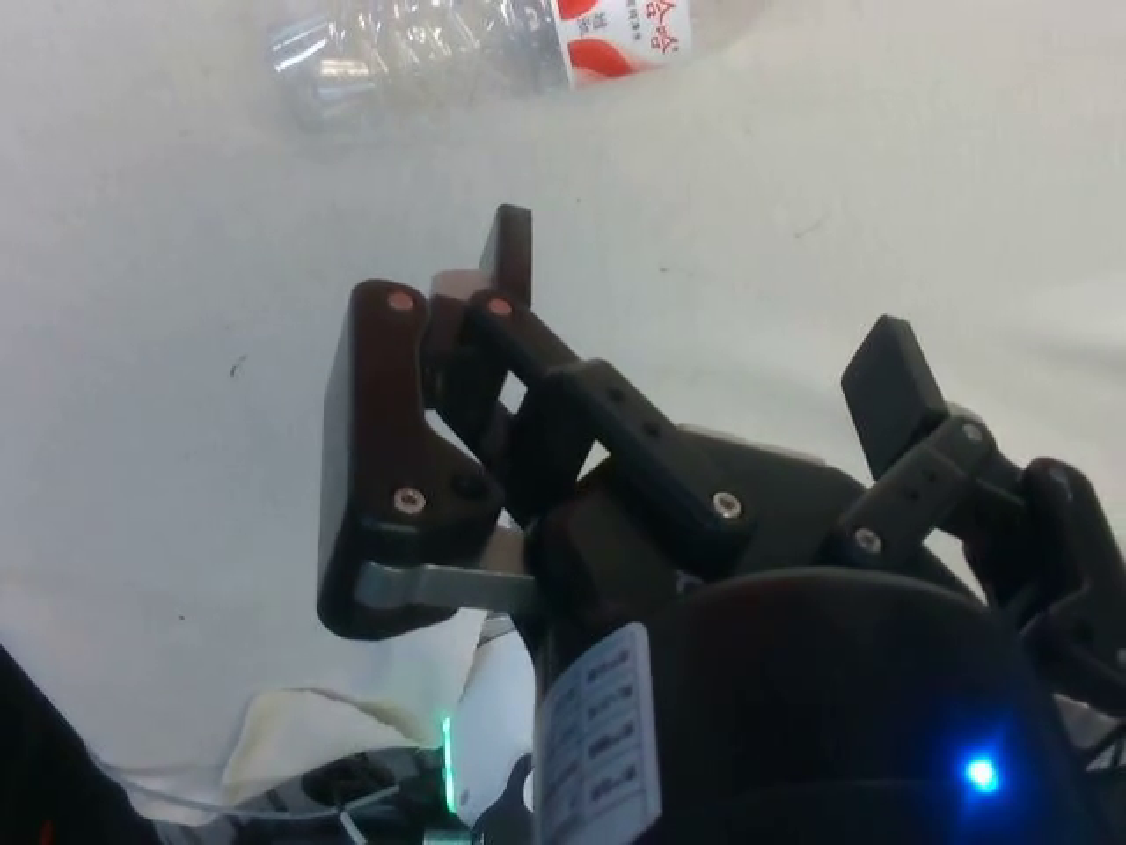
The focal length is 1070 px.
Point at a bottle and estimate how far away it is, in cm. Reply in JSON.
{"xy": [349, 60], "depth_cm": 45.5}
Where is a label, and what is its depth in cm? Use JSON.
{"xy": [611, 39], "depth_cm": 39.5}
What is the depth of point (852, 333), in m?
0.571
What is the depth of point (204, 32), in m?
0.443
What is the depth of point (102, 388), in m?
0.559
